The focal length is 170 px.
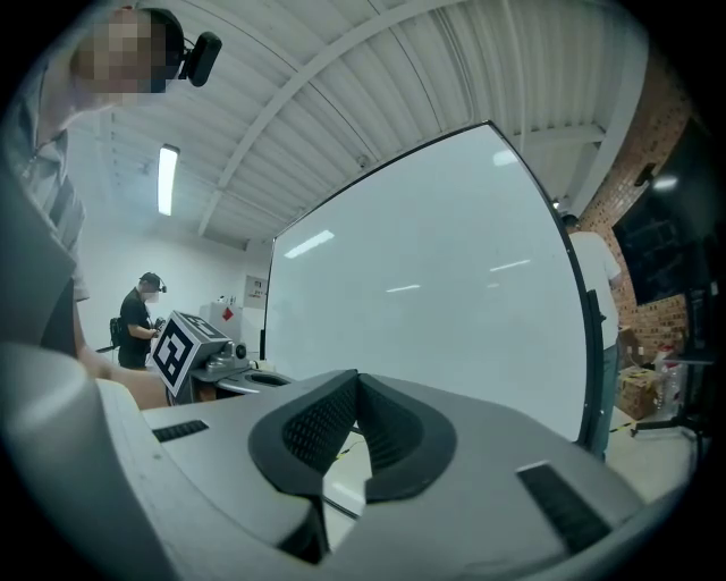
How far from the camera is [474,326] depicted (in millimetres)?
311

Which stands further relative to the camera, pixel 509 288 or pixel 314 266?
pixel 314 266

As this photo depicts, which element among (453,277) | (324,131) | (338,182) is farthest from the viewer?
(338,182)

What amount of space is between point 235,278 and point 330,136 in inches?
108.42

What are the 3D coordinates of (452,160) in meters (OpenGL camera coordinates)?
(0.276, 0.373, -0.392)

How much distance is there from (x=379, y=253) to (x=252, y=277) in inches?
123.59

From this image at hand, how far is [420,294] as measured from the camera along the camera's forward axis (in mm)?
397

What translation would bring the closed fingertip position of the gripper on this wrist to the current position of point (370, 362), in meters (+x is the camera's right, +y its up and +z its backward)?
(0.042, -0.150, -0.336)

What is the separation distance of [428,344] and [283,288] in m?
0.684

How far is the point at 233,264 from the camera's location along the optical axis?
9.006 feet

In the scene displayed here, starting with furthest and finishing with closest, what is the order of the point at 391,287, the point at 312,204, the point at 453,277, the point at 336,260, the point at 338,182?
the point at 312,204
the point at 338,182
the point at 336,260
the point at 391,287
the point at 453,277

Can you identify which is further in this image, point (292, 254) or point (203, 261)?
point (203, 261)

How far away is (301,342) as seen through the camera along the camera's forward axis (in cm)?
63.2

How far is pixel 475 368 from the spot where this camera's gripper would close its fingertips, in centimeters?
33.1

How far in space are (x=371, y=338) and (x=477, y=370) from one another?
26.8 cm

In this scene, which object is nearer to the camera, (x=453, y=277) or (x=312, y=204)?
(x=453, y=277)

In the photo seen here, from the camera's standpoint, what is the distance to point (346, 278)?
55.1 centimetres

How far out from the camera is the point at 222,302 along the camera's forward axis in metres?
2.082

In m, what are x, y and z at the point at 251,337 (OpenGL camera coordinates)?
(-1.864, -0.869, -2.651)

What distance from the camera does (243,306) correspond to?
2.652 meters

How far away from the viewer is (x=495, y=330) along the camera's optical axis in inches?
11.19

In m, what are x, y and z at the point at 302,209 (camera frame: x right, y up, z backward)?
(-0.830, 1.182, -2.364)

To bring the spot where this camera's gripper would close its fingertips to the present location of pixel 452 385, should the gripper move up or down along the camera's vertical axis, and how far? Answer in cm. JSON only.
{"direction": "down", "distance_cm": 15.7}

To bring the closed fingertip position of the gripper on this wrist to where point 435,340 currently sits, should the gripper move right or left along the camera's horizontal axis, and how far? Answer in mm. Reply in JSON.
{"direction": "right", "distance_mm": 181}

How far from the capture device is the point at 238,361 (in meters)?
0.181

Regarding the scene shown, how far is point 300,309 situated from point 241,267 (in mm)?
2992

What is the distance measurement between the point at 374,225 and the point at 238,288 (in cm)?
315.2
